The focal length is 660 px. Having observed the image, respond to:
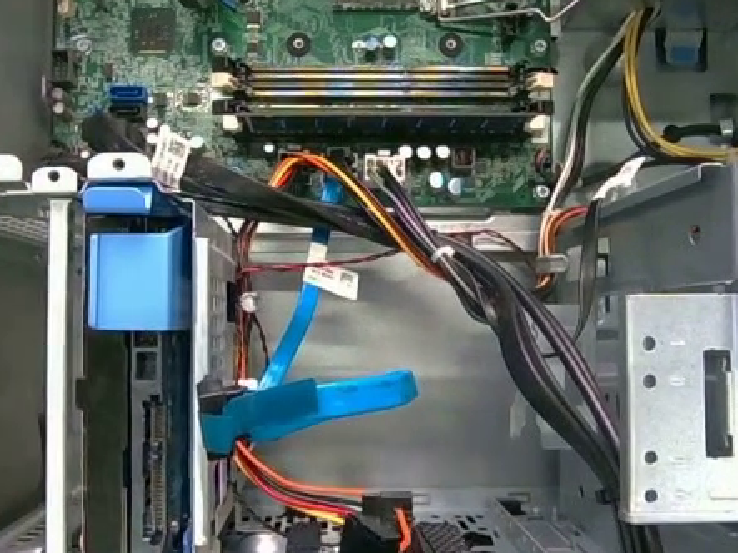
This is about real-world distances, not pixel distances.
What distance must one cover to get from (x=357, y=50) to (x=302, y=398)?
0.761ft

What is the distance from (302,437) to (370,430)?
0.113 ft

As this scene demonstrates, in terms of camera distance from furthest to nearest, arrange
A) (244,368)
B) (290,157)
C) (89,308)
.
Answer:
1. (290,157)
2. (244,368)
3. (89,308)

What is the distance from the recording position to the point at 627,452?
0.582 ft

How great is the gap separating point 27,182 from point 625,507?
184mm

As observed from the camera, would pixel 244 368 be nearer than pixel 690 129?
Yes

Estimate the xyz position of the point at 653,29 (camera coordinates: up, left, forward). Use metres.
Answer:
(0.126, -0.145, 0.348)

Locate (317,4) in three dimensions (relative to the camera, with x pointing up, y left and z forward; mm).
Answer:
(134, 26, 327)

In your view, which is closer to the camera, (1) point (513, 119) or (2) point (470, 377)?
(1) point (513, 119)

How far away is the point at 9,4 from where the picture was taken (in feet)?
0.850

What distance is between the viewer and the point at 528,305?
0.825 feet

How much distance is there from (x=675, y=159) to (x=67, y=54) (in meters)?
0.284

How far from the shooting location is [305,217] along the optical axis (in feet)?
0.868

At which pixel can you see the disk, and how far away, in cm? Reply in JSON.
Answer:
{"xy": [152, 458], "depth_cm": 17.9}

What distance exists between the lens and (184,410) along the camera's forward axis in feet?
0.594

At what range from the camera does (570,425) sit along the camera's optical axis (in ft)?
0.696

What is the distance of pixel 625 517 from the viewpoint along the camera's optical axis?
0.177 meters

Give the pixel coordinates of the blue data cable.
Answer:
(315,400)

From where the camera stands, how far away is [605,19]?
33.6cm
